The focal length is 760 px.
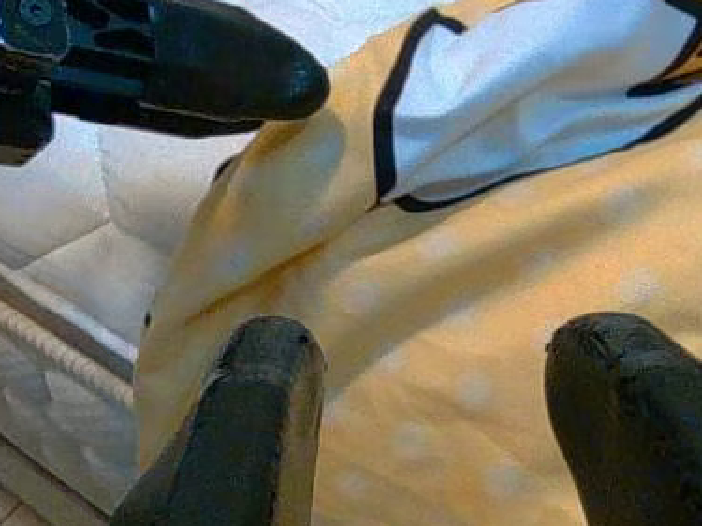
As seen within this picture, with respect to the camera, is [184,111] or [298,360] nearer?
[298,360]

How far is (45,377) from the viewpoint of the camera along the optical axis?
0.392m

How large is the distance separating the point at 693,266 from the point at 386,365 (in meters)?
0.098

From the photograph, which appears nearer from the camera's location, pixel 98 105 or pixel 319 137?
pixel 98 105

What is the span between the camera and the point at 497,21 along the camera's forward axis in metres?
0.244

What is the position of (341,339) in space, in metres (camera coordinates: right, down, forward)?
(-0.004, 0.026, 0.246)

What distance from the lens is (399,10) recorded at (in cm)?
35.6

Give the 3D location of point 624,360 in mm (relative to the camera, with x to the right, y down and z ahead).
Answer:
(30, 11, 83)

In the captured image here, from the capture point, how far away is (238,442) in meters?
0.069

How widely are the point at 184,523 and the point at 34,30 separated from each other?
0.134m

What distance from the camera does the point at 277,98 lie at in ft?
0.679

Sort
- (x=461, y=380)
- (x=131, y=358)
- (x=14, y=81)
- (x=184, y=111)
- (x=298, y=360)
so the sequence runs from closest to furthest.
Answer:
(x=298, y=360) < (x=14, y=81) < (x=184, y=111) < (x=461, y=380) < (x=131, y=358)

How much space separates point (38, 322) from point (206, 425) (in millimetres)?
326

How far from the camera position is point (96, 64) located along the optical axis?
0.181 metres

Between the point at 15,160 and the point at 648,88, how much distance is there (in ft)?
0.660

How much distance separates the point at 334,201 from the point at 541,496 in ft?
0.364

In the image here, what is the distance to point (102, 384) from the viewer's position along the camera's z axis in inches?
13.68

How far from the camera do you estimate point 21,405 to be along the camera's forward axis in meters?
0.458

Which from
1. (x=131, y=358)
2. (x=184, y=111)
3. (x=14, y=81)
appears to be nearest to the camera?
(x=14, y=81)

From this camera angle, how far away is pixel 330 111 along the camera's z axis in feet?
0.780

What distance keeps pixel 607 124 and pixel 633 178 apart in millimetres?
29

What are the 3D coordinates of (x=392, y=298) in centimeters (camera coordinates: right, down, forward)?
(1.2, 1.2, 24.1)

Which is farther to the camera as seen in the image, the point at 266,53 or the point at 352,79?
the point at 352,79
